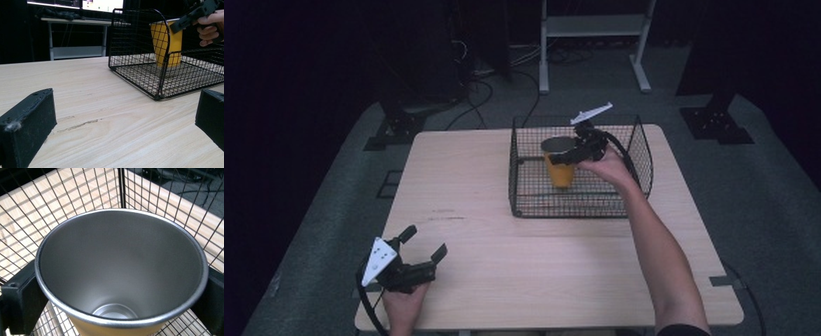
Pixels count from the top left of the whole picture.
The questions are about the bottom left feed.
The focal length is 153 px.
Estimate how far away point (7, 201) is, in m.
0.41
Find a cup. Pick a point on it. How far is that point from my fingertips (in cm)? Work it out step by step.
Where the fingertips would meet: pixel (111, 260), depth: about 11.2 cm
Cup: pixel (119, 262), depth: about 12.5 cm
Ahead = object depth - fingertip depth = 12.5 - 11.2 = 1.3 cm
Right of the fingertips: about 0.8 cm
Down from the fingertips: about 0.2 cm
Straight-line distance = sqrt(ahead^2 + right^2 + down^2) = sqrt(1.3^2 + 0.8^2 + 0.2^2) = 1.5 cm
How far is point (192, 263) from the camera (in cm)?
7.5
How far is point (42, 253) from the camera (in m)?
0.07
